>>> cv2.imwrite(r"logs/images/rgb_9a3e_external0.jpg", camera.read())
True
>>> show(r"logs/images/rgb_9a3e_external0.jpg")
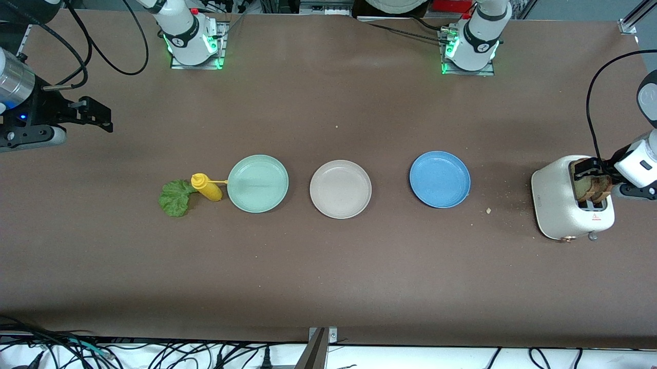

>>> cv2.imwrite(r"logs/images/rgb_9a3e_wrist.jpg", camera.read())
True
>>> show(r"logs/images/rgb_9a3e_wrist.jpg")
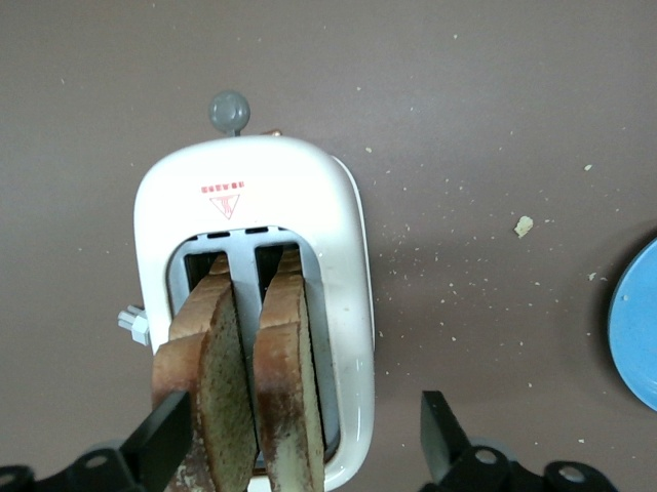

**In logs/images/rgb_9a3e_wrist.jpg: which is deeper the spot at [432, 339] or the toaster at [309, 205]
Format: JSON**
{"estimate": "spot at [432, 339]"}

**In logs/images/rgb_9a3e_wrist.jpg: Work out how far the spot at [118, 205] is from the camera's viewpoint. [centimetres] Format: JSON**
{"estimate_cm": 38.8}

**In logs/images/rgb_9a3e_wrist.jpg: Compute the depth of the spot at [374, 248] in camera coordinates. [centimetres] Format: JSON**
{"estimate_cm": 37.8}

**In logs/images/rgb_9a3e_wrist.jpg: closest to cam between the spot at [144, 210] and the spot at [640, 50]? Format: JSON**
{"estimate": "spot at [144, 210]"}

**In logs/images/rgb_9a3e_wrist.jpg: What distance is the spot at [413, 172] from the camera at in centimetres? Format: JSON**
{"estimate_cm": 36.5}

